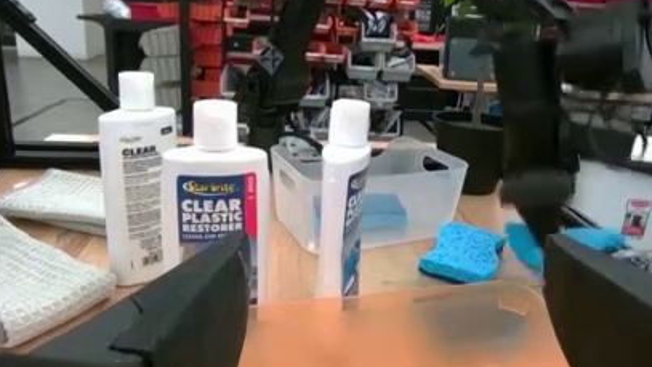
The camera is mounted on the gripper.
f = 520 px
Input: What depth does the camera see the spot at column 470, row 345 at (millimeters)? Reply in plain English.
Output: In camera coordinates, the spot at column 470, row 345 has a depth of 358 millimeters.
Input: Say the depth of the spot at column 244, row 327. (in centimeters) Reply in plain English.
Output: The spot at column 244, row 327 is at a depth of 10.2 centimeters.
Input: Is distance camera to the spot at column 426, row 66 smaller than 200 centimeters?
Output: Nope
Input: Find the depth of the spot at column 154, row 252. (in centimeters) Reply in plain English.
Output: The camera is separated from the spot at column 154, row 252 by 44.8 centimeters.
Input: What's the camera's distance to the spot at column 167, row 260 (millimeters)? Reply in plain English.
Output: Looking through the camera, the spot at column 167, row 260 is about 343 millimeters away.
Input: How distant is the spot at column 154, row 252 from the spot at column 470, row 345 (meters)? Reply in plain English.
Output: A string stretched from the spot at column 470, row 345 to the spot at column 154, row 252 would measure 0.267 meters.
